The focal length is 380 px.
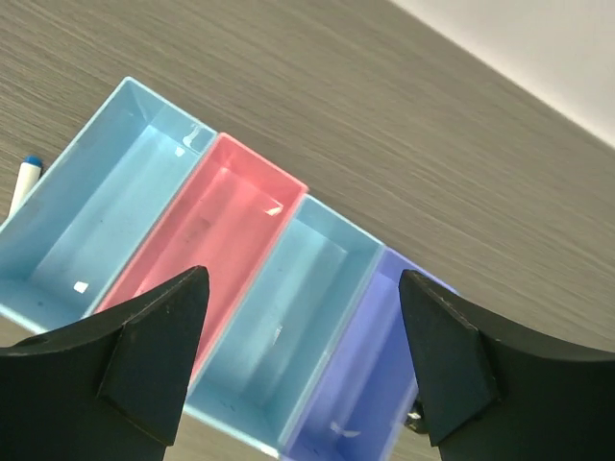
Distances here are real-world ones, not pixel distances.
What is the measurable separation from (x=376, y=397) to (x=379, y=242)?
0.141 meters

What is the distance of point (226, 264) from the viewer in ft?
1.077

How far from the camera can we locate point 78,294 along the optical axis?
296mm

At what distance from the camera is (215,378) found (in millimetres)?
313

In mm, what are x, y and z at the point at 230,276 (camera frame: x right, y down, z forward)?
(-69, 40, 328)

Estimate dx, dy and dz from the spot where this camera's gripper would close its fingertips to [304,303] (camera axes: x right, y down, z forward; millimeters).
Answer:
(-2, 48, 193)

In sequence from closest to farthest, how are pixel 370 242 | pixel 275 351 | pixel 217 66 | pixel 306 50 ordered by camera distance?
pixel 370 242 < pixel 275 351 < pixel 217 66 < pixel 306 50

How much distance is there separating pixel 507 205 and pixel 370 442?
0.949ft

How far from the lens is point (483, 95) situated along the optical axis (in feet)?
1.413

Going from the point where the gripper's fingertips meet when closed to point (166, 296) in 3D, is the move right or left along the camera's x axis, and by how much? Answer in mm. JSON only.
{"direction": "left", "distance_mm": 38}

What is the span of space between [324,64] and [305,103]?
4.8 cm

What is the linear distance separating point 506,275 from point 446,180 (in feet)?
0.406

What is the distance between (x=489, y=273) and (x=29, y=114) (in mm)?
457

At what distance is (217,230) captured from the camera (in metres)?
0.330

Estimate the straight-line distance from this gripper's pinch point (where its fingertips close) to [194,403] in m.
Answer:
0.156

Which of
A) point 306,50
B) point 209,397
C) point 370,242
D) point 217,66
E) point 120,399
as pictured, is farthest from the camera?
point 306,50

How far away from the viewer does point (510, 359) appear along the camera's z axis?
0.068m

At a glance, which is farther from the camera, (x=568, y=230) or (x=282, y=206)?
(x=568, y=230)

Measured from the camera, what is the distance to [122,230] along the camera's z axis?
31.0 centimetres

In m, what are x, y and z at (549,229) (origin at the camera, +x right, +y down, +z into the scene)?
(0.278, -0.001, 0.431)

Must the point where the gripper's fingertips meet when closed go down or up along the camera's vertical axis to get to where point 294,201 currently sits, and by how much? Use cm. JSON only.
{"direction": "up", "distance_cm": 4.0}

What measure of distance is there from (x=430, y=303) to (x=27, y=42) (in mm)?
382

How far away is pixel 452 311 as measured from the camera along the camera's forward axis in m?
0.097

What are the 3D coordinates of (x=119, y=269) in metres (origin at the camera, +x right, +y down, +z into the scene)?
(-0.154, 0.032, 0.305)

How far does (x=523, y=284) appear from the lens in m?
0.412

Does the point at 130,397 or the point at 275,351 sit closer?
the point at 130,397

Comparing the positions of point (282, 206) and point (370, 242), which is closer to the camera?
point (370, 242)
